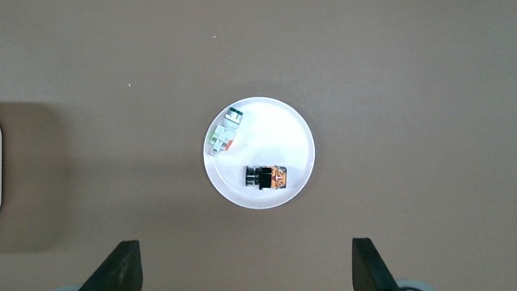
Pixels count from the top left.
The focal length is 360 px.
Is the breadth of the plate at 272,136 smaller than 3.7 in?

no

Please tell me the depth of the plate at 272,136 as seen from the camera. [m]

0.610

